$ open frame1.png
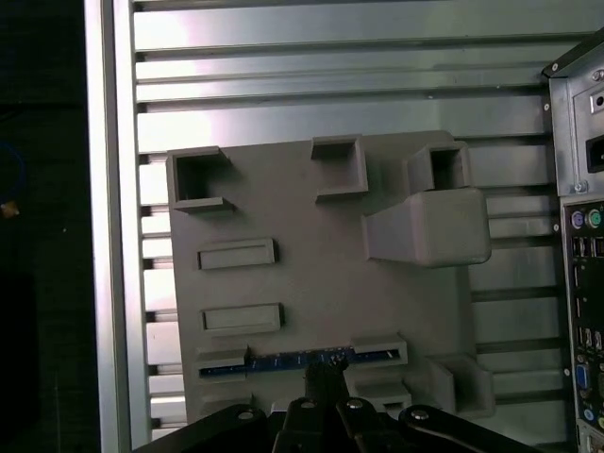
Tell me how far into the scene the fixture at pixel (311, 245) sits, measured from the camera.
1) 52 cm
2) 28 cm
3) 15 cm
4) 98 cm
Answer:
2)
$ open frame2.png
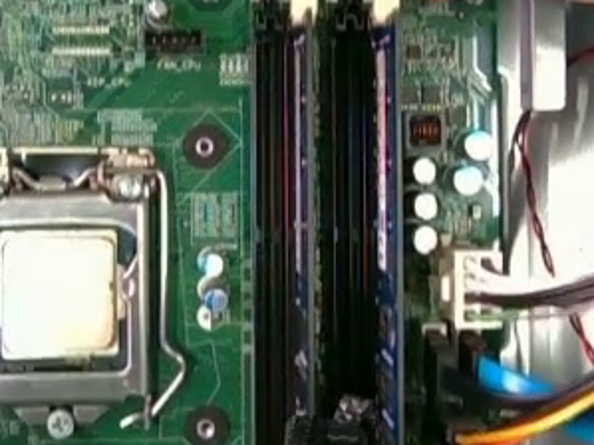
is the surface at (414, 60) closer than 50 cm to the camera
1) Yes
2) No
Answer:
1)
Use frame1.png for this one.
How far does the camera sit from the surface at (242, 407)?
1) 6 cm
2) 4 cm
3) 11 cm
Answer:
3)
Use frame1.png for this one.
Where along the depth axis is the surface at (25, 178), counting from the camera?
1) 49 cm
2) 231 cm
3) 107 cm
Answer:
3)
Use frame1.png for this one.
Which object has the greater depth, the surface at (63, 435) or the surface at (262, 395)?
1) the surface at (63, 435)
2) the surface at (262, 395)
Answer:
1)
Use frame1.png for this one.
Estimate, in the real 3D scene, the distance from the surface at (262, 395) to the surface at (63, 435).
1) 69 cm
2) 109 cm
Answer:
2)
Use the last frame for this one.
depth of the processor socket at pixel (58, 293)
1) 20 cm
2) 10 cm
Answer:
1)
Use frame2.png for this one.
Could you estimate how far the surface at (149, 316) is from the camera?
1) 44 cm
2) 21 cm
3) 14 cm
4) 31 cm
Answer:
2)
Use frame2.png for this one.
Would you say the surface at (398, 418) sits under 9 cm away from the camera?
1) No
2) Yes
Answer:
1)
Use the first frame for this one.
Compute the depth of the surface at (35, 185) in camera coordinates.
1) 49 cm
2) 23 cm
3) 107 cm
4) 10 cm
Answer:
3)
